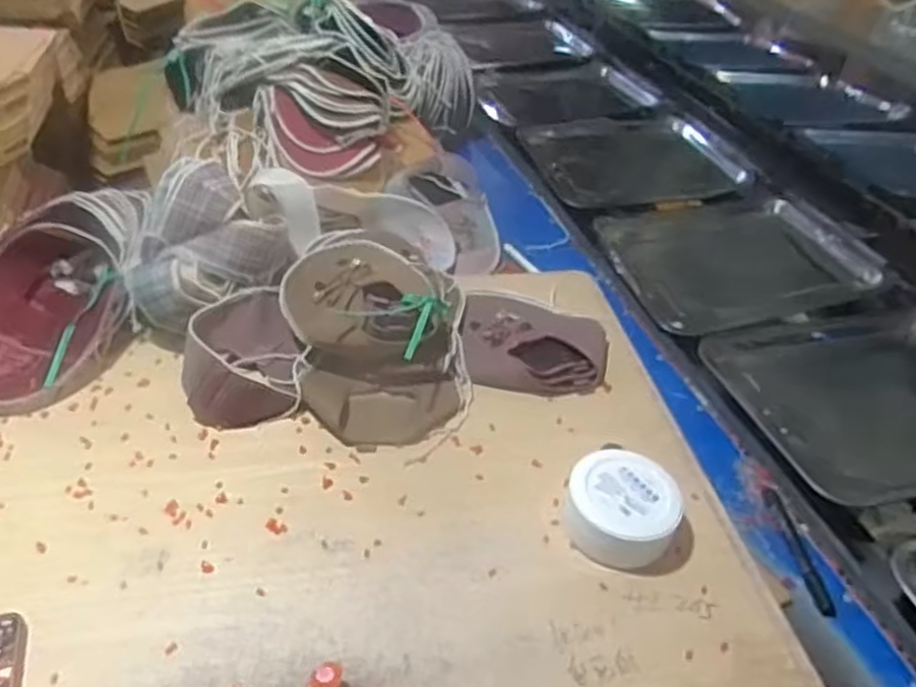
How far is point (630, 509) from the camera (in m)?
0.672
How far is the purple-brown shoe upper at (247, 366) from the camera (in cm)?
83.4
